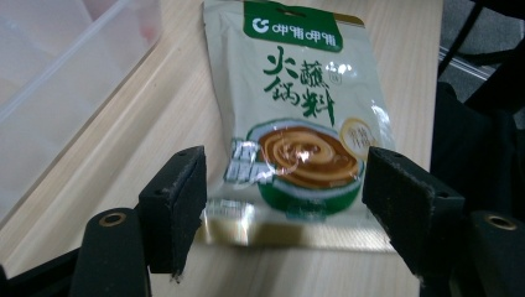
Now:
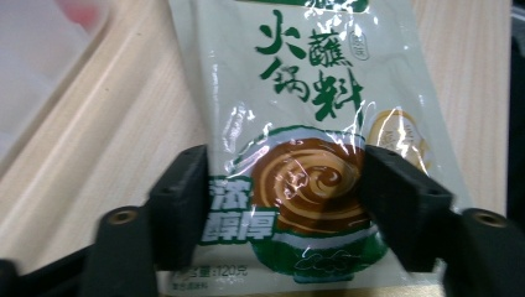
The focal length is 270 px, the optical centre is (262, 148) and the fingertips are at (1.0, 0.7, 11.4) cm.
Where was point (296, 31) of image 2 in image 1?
[293, 60]
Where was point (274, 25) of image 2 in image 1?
[277, 56]
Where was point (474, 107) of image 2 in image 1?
[411, 121]
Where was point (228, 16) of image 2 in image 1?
[247, 48]
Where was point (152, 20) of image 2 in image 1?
[190, 40]
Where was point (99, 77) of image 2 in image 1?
[149, 76]
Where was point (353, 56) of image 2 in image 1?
[330, 81]
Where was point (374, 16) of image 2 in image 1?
[347, 56]
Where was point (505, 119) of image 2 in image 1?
[430, 131]
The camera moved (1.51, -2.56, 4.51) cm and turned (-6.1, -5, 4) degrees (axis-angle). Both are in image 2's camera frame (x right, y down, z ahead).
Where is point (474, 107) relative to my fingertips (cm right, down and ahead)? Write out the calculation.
Match in image 1: (411, 121)
Lens distortion: small
Without the rotation = (411, 121) rotated by (6.1, 5, -4) degrees = (443, 77)
Parallax in x = 443 - 474 = -31 px
Pixels from centre = 443 - 262 = 181 px
Depth = (focal length · move right - pixels from centre · move ahead) / parallax = (270 · 1.51 - 181 · 4.51) / (-31) = (407.7 - 816.31) / (-31) = -408.61 / (-31) = 13.2 cm
Right of the camera ≈ 10.5 cm
Down from the camera ≈ -2.1 cm
From the fingertips = (right, down, depth) - fingertips = (10.5, -2.1, 13.2) - (1.0, 0.7, 11.4) = (9.5, -2.8, 1.8) cm
Is that point where the fingertips would close? no
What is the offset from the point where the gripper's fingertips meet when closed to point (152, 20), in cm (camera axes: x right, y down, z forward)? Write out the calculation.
Match in image 1: (190, 40)
Lens distortion: small
Without the rotation = (190, 40) rotated by (6.1, 5, -4) degrees = (203, 13)
Parallax in x = 203 - 152 = 51 px
Pixels from centre = 203 - 262 = -59 px
Depth = (focal length · move right - pixels from centre · move ahead) / parallax = (270 · 1.51 - (-59) · 4.51) / 51 = (407.7 - (-266.09)) / 51 = 673.79 / 51 = 13.2 cm
Right of the camera = (x - centre x) · depth / focal length = (152 - 262) · 13.2 / 270 = -5.4 cm
Down from the camera = (y - centre y) · depth / focal length = (20 - 148) · 13.2 / 270 = -6.3 cm
From the fingertips = (right, down, depth) - fingertips = (-5.4, -6.3, 13.2) - (1.0, 0.7, 11.4) = (-6.4, -7.0, 1.8) cm
Is that point where the fingertips would close? no
